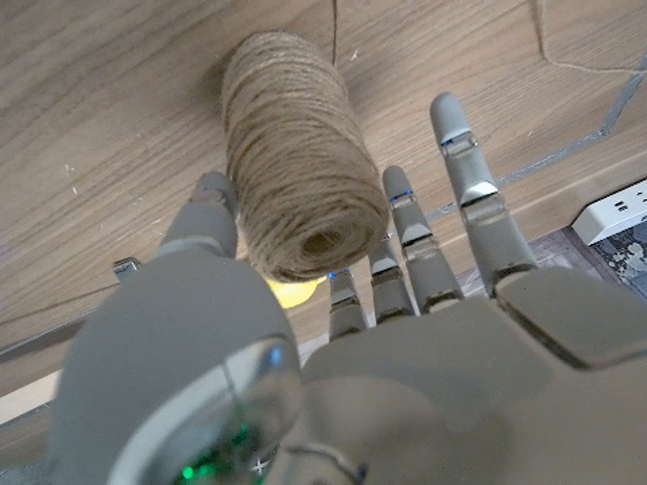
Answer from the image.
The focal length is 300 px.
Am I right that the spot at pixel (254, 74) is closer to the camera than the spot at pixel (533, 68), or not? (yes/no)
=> yes
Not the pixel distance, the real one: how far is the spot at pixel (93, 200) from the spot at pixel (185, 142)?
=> It comes to 77 mm.
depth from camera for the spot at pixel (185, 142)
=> About 196 mm from the camera.
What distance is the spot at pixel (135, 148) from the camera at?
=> 191 mm, roughly.
